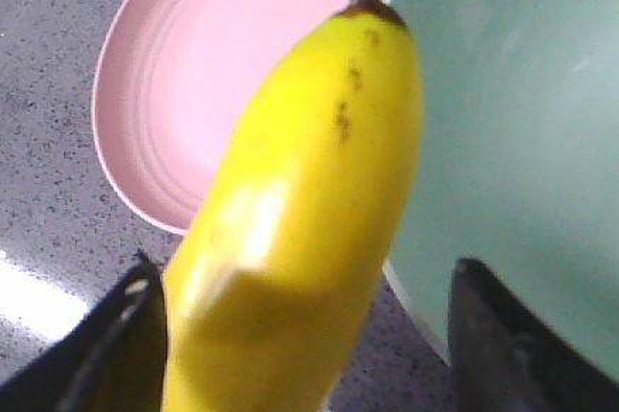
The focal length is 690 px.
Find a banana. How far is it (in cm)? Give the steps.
Location: (271, 278)
Opposite edges: (201, 206), (374, 291)
Size in the image = √((374 − 201)² + (291 − 206)²) = 193 px
Physical size ≈ 3.8 cm
Depth = focal length × physical size / size in the image = 690 × 3.8 / 193 = 13.6 cm
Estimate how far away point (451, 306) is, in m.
0.11
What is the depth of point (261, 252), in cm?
12.7
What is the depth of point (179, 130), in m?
0.38
